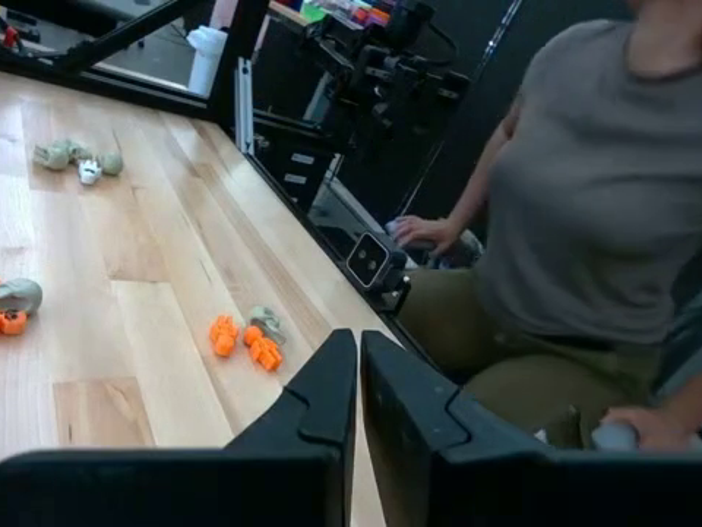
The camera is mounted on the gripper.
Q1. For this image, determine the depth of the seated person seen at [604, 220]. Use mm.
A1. 531

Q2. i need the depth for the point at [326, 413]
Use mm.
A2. 67

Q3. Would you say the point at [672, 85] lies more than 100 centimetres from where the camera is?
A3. no

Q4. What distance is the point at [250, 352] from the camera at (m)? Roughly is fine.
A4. 0.32

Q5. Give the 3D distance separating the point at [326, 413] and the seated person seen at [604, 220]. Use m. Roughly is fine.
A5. 0.54

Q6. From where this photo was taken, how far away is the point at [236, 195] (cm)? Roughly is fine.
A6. 53

